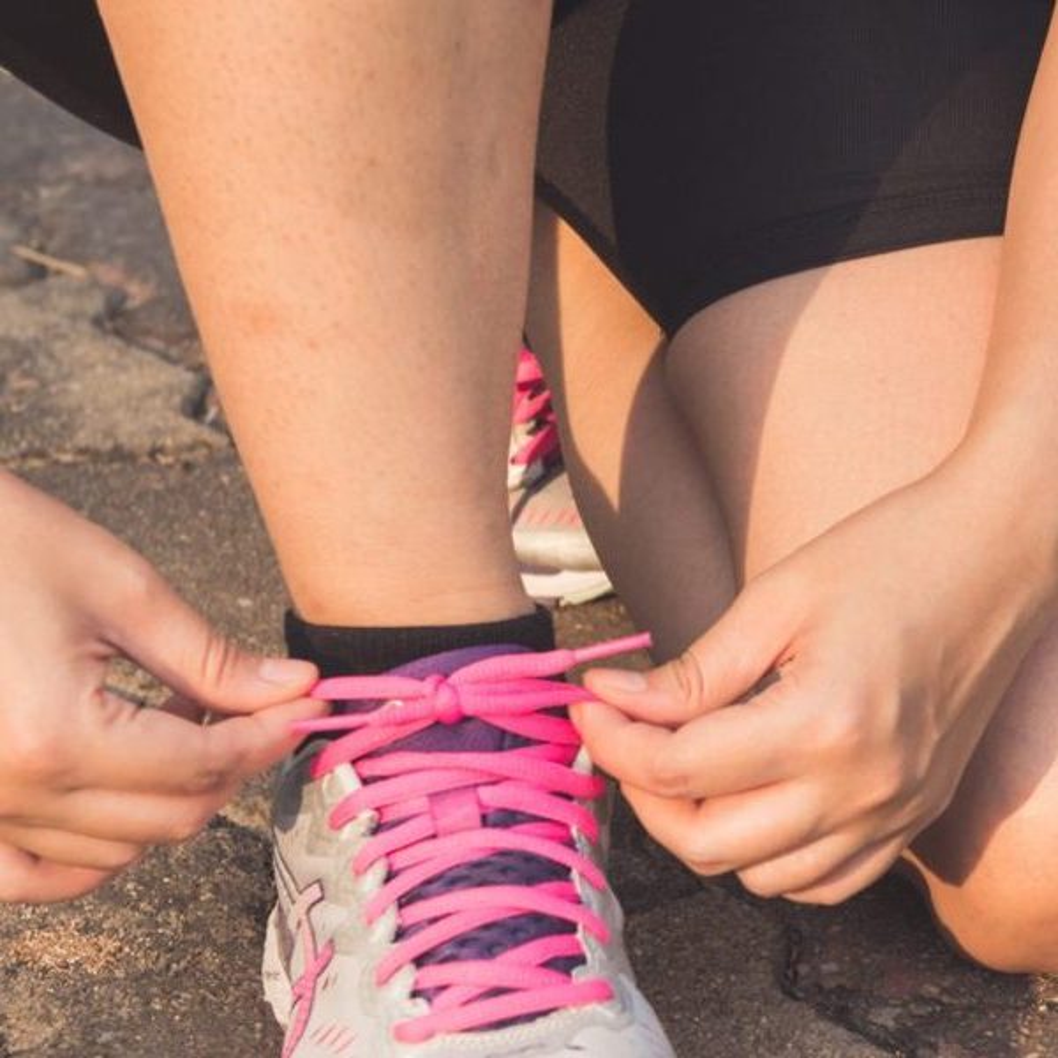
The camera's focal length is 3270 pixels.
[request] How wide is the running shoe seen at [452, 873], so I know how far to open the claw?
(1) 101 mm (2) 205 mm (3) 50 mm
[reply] 1
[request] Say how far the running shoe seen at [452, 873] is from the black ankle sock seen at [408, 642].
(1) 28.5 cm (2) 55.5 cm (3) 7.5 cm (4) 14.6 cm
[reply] 3
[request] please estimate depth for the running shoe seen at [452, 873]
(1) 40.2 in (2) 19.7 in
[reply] 1
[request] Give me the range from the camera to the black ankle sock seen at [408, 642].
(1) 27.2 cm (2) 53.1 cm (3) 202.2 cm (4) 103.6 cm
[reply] 4
